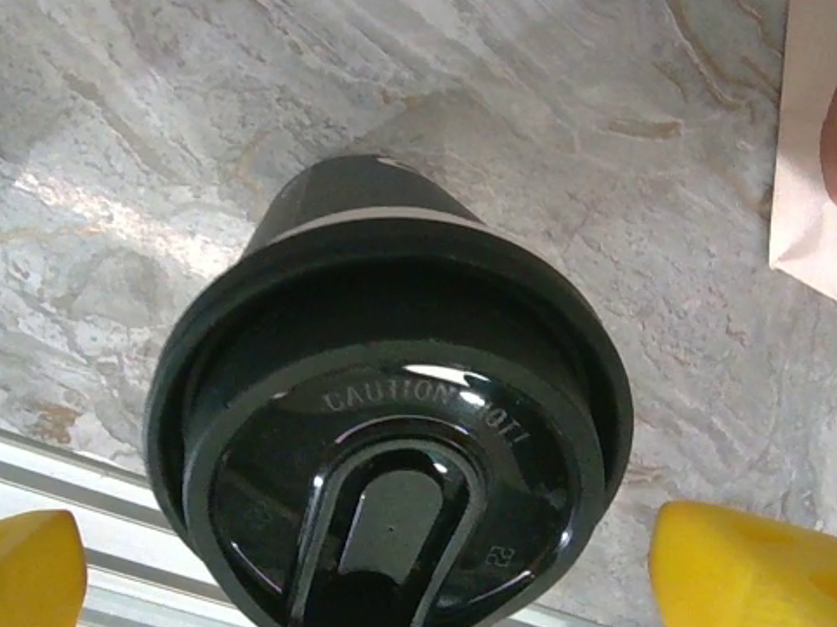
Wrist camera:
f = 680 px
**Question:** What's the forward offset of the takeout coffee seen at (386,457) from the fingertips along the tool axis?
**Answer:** 16 millimeters

